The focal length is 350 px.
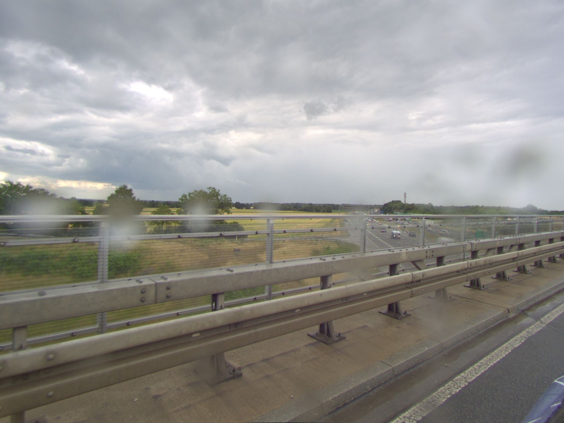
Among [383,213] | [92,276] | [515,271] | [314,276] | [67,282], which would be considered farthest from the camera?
[92,276]

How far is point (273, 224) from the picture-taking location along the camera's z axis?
4.59 meters

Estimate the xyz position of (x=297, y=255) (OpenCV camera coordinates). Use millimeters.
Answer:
(2938, 8149, 66842)

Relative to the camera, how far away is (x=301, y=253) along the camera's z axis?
7083 centimetres

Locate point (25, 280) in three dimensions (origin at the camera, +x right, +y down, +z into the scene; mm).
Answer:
(-41464, 10666, 57077)

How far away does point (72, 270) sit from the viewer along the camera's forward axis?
62171 millimetres

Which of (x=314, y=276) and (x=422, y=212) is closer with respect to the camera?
(x=422, y=212)

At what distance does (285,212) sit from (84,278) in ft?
211

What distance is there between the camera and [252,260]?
6077cm

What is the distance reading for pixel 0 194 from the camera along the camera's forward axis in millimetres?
79784

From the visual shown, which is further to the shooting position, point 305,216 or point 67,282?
point 67,282

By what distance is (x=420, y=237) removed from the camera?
691 centimetres

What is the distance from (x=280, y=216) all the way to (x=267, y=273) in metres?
41.8

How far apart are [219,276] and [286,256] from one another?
19.9m

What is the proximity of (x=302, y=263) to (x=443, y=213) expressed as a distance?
151 ft

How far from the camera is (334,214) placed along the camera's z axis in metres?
5.26

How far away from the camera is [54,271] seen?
199 feet

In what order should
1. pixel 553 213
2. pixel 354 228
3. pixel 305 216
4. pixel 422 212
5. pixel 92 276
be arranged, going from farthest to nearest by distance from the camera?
pixel 92 276 → pixel 553 213 → pixel 422 212 → pixel 354 228 → pixel 305 216

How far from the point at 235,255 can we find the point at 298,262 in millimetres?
17796

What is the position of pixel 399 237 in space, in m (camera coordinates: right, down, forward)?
(2.19, 0.46, 6.52)

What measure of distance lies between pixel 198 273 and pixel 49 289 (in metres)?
20.9

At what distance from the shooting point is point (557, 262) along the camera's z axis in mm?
9272

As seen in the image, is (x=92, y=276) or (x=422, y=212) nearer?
(x=422, y=212)
